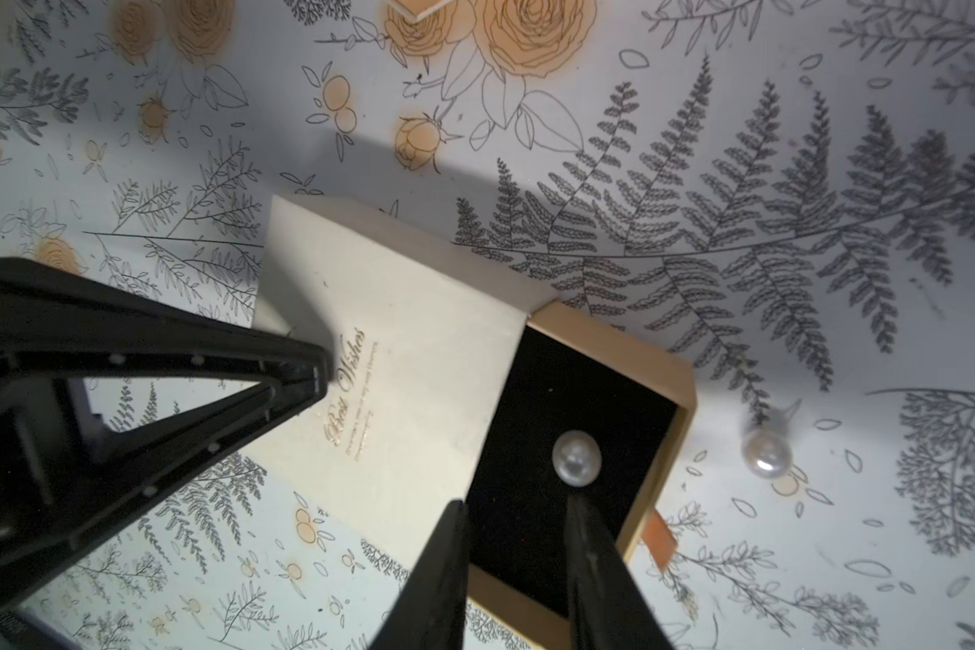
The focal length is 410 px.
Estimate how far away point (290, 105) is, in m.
0.163
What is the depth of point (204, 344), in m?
0.105
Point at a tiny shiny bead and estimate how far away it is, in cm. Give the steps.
Pixel: (574, 451)
Edge pixels: (552, 458), (601, 458)
Size in pixels = 601 - 552 = 49 px
True size ≈ 1.3 cm
Distance = focal length * true size / size in pixels = 410 * 1.3 / 49 = 10.9 cm
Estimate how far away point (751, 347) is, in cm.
12.4
